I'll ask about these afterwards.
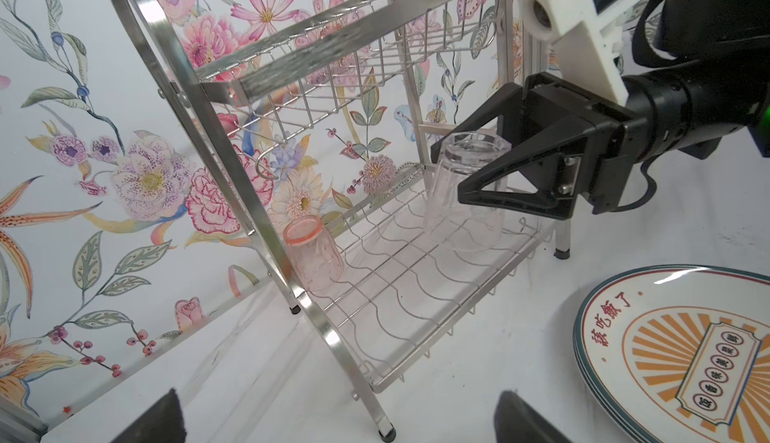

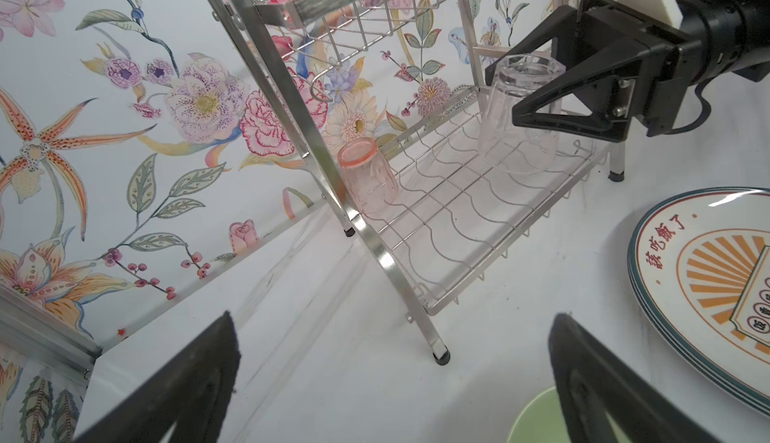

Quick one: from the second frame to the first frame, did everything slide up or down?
down
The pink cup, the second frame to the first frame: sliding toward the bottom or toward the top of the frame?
toward the bottom
